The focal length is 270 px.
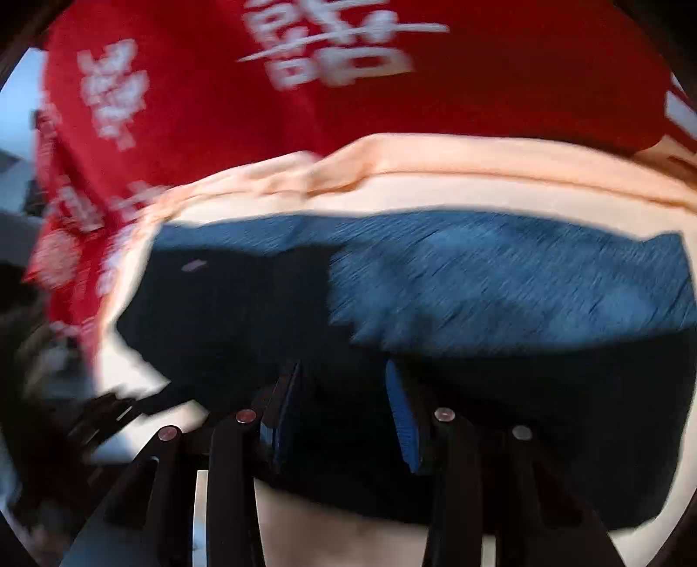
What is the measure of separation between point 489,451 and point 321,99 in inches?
10.12

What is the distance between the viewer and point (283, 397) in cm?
9.0

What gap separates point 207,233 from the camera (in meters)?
0.275

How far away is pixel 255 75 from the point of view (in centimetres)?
17.6

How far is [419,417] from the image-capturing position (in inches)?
3.10

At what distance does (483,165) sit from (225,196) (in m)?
0.307

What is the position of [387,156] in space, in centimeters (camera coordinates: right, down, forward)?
(3.8, -12.2, 20.9)

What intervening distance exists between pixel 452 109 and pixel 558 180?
98 millimetres

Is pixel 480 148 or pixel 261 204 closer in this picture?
pixel 480 148

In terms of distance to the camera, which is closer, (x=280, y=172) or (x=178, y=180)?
(x=280, y=172)

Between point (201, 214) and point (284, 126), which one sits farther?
point (201, 214)

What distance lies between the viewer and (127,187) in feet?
1.332

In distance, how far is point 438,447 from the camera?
0.068m

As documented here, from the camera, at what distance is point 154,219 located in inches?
15.99

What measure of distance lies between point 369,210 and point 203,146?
0.247 m

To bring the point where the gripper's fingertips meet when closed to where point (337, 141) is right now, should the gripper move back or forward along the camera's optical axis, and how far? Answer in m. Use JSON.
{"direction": "forward", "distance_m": 0.097}

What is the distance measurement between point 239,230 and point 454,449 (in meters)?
0.256

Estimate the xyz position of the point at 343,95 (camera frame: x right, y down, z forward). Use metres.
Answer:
(0.001, -0.164, 0.174)

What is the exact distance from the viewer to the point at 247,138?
254 mm

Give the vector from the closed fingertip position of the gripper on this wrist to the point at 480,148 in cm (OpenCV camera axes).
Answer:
(10.8, -15.4, 4.0)

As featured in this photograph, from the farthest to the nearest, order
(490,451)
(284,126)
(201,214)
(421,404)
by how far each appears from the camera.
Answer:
(201,214) > (284,126) > (421,404) > (490,451)

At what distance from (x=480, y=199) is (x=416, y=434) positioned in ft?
0.549

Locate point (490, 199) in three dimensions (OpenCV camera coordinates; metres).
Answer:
(0.107, -0.070, 0.164)

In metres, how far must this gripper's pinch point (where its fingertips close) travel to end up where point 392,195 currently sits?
0.146

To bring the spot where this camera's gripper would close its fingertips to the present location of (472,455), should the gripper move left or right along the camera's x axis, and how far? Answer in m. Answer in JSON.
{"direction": "right", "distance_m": 0.035}

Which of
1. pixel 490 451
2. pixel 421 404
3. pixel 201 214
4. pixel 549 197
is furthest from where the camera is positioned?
pixel 201 214

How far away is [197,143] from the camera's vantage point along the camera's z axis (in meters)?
0.271
